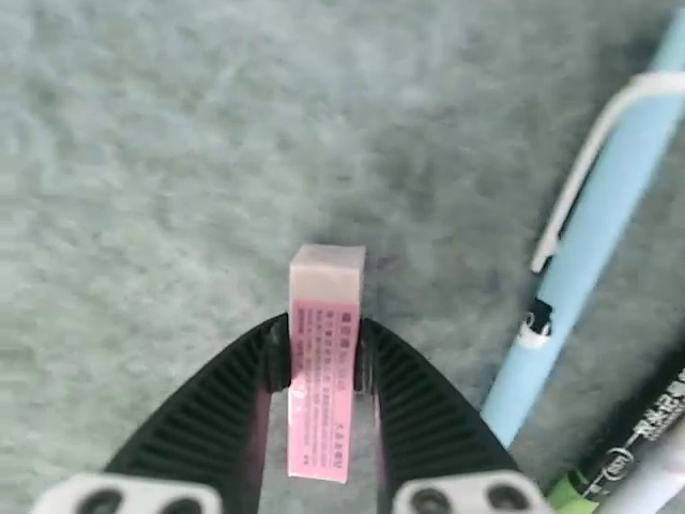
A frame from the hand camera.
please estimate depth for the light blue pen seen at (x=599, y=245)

4.4 in from the camera.

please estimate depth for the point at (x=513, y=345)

5.2 in from the camera.

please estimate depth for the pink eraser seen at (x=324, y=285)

4.2 in from the camera.

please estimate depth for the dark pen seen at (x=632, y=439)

5.4 in from the camera.

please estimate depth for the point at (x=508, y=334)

5.2 in from the camera.

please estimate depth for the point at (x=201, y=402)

3.7 in from the camera.

